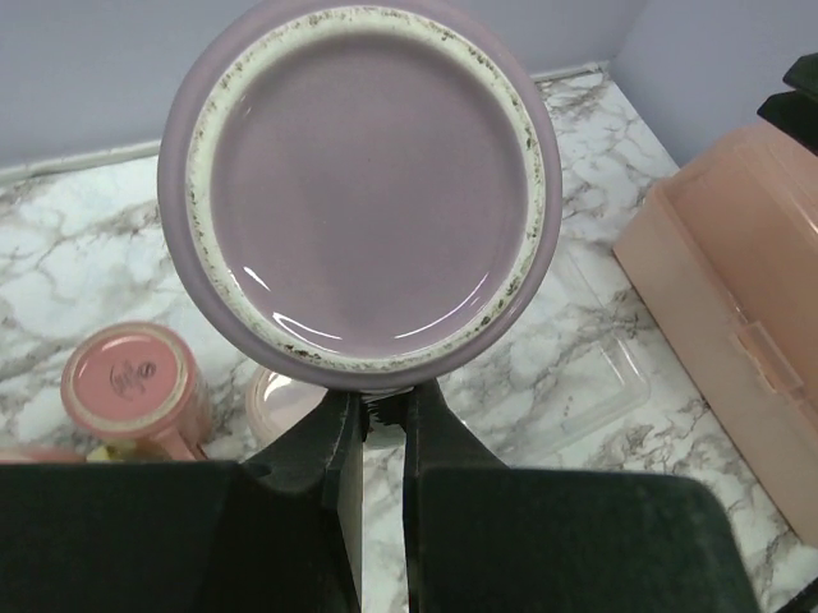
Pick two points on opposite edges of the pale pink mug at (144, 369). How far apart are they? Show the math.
Real size ~ 8.4 cm
Edge pixels: (127, 443), (155, 325)
Apparent size = sqrt((155 - 127)**2 + (443 - 325)**2) = 121 px
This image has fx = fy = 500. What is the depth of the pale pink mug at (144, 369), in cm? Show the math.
Distance from the camera = focal length * real size / apparent size = 500 * 8.4 / 121 = 34.7 cm
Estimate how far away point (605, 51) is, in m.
0.799
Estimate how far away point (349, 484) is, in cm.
7.2
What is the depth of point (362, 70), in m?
0.097
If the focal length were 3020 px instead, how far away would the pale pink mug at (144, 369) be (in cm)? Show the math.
Distance from the camera = focal length * real size / apparent size = 3020 * 8.4 / 121 = 209.7 cm
